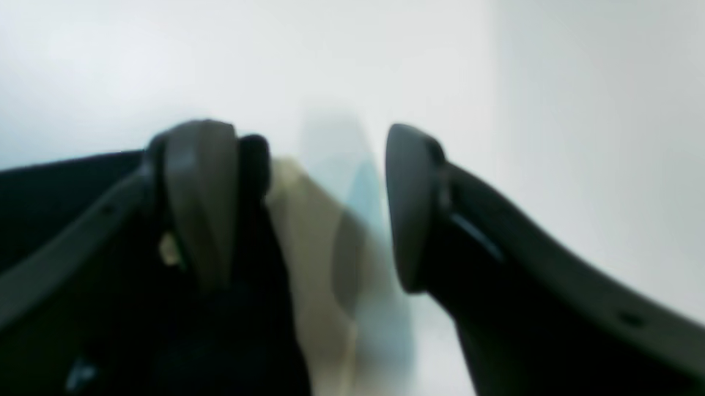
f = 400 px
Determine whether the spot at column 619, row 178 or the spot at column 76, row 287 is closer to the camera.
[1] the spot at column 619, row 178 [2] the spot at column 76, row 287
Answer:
2
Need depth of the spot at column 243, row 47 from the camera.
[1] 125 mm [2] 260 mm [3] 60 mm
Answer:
1
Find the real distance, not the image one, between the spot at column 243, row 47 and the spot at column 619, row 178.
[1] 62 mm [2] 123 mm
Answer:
2
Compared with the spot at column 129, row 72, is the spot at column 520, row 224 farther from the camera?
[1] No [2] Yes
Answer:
1
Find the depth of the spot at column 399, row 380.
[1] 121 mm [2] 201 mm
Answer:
1
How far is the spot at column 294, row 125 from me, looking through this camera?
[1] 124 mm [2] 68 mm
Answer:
1
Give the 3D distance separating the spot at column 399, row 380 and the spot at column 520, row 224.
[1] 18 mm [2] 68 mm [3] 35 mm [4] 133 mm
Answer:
2
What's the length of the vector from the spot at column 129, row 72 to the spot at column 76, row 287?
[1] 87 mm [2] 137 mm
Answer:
1
